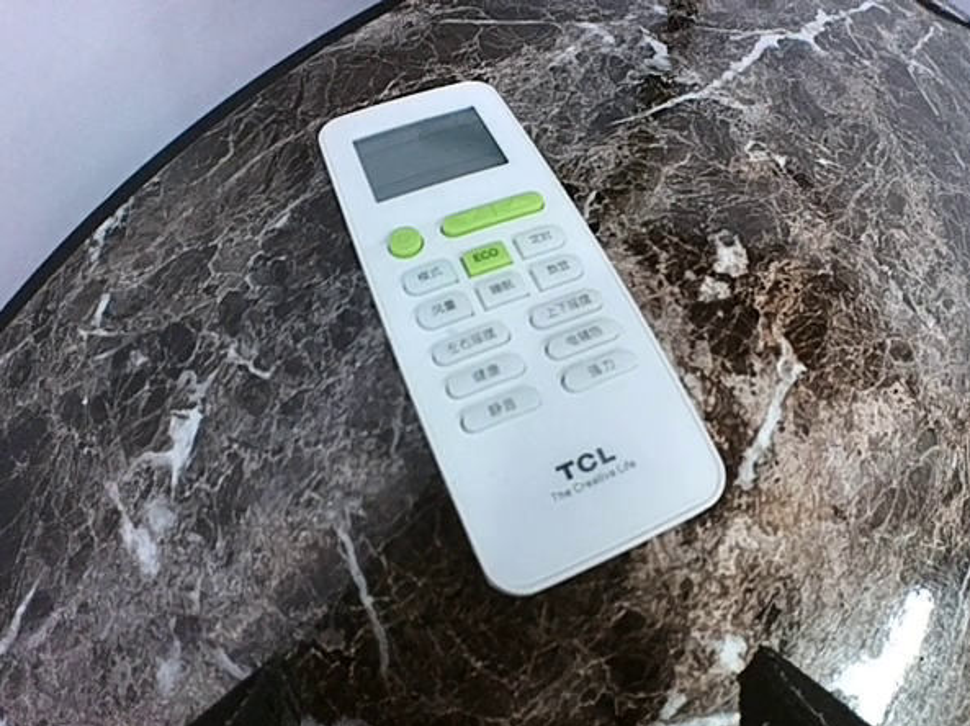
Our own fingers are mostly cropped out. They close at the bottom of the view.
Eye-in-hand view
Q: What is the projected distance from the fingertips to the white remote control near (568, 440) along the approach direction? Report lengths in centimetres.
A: 3.7 cm
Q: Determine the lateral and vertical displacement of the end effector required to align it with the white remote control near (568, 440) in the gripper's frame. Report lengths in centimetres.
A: right: 0.9 cm, then up: 3.2 cm
